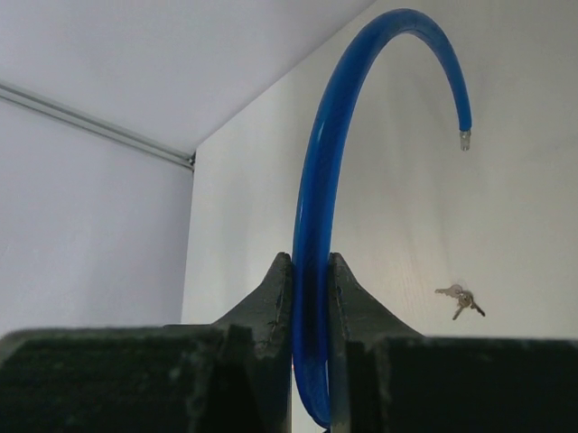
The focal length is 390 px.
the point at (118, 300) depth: 871 mm
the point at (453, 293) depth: 421 mm
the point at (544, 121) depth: 395 mm
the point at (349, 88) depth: 130 mm
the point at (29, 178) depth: 830 mm
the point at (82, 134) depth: 940 mm
